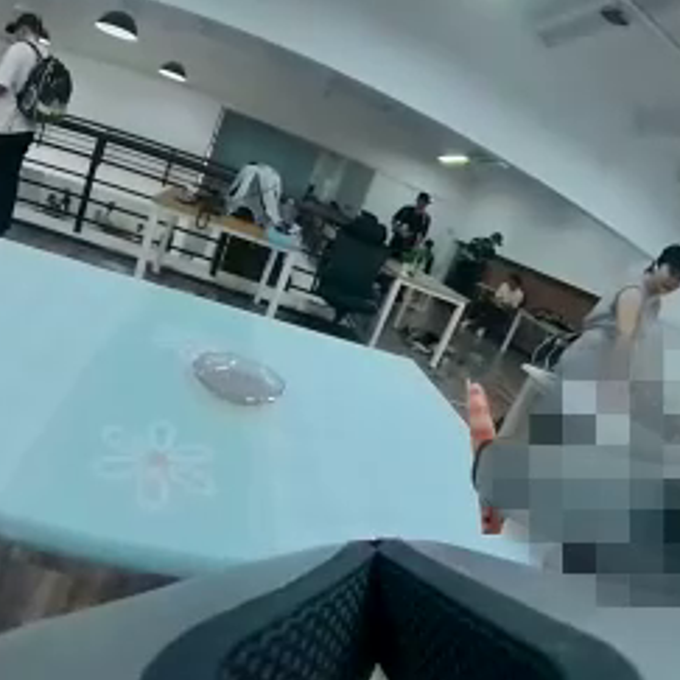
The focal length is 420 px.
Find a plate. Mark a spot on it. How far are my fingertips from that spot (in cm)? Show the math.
Where the fingertips would meet: at (393, 538), depth: about 11.0 cm
Plate: at (242, 373), depth: about 72.4 cm
Forward = object depth - fingertip depth = 72.4 - 11.0 = 61.4 cm
Right of the fingertips: about -22.3 cm
Down from the fingertips: about -0.2 cm
Total distance = sqrt(forward^2 + right^2 + down^2) = sqrt(61.4^2 + (-22.3)^2 + (-0.2)^2) = 65.3 cm
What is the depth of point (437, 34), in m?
3.071
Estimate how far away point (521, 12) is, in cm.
311.2
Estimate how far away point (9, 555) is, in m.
0.836
